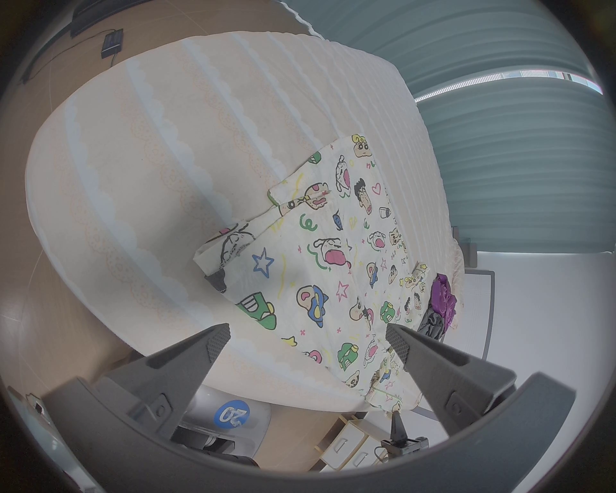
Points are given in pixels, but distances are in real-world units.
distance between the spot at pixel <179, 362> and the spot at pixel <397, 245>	40.3 cm
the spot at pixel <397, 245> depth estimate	35.3 cm
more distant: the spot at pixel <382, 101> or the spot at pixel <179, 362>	the spot at pixel <382, 101>
